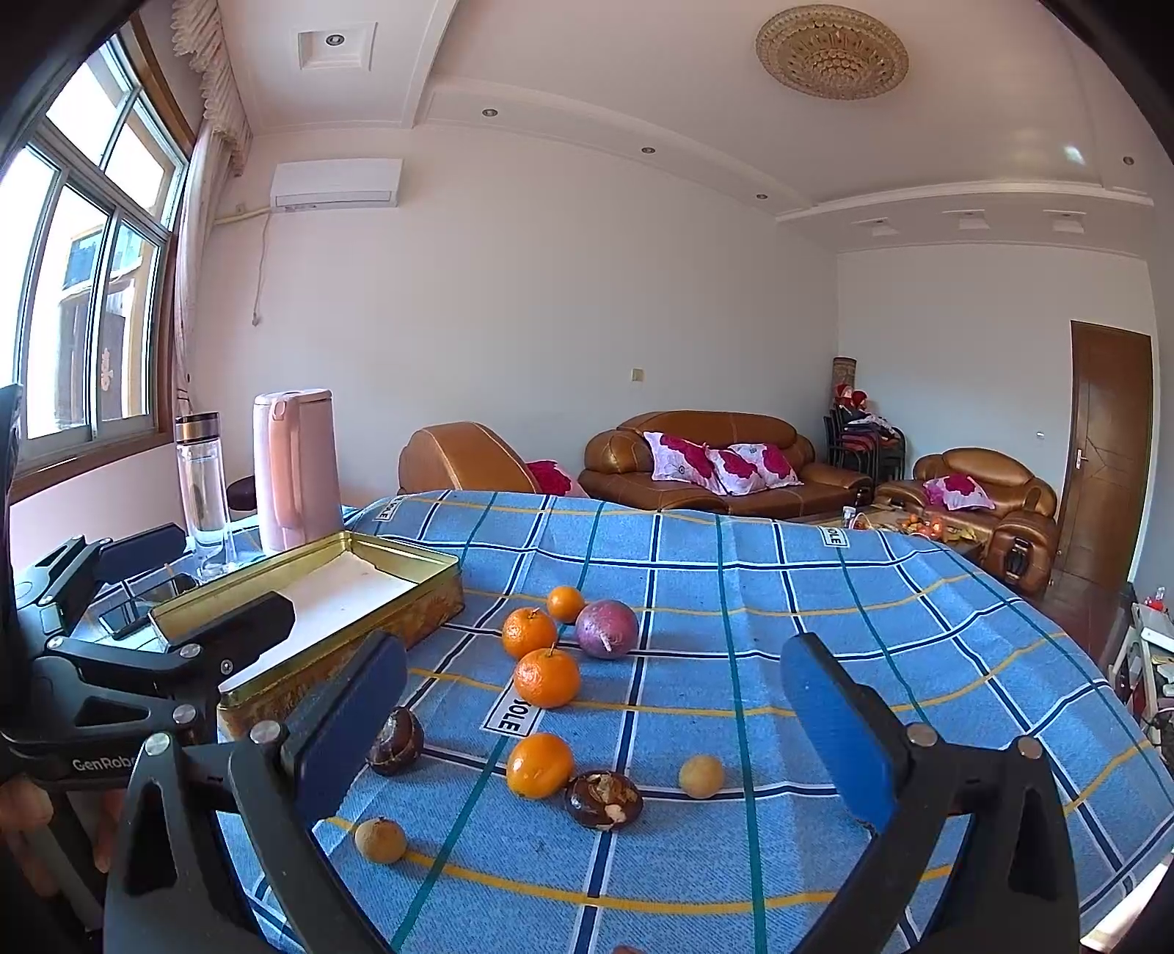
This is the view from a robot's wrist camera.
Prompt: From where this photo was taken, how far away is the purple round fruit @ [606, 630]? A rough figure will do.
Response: 34 cm

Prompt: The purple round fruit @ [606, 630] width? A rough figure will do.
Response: 5 cm

